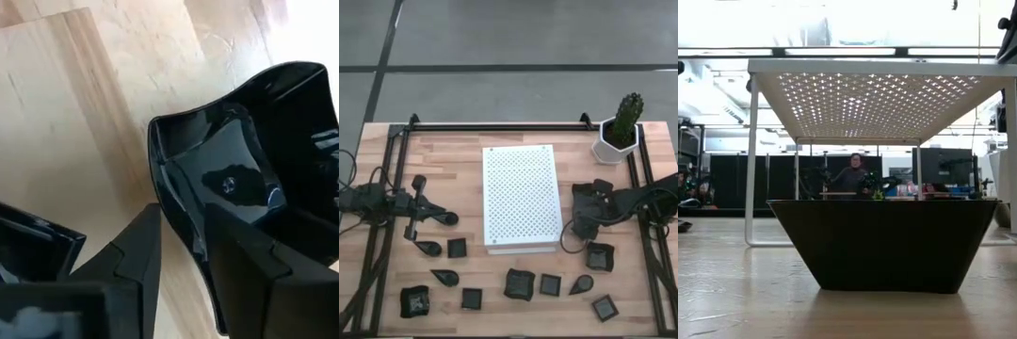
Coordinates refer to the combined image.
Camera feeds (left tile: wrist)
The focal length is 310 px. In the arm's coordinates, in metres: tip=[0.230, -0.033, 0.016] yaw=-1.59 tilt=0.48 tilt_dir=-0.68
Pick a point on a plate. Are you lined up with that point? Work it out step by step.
Plate: pixel (266, 169)
Where the gripper would land: (186, 218)
Offset right in the picture: about 0.044 m
Offset up in the picture: about 0.018 m
Picture right, in the arm's axes = (cos(yaw), sin(yaw)) = (cos(-1.59), sin(-1.59)) = (-0.019, -1.000)
Picture up, in the arm's axes = (-sin(yaw), cos(yaw)) = (1.000, -0.019)
Move = offset right * picture right + offset up * picture up = 0.044 * (-0.019, -1.000) + 0.018 * (1.000, -0.019) = (0.017, -0.044) m
Target = tip + move = (0.230, -0.033) + (0.017, -0.044) = (0.247, -0.077) m
Distance to move = sqrt(0.017^2 + (-0.044)^2) = 0.047 m
Lined up (within 0.02 m)? 0.047 >= 0.02, so no
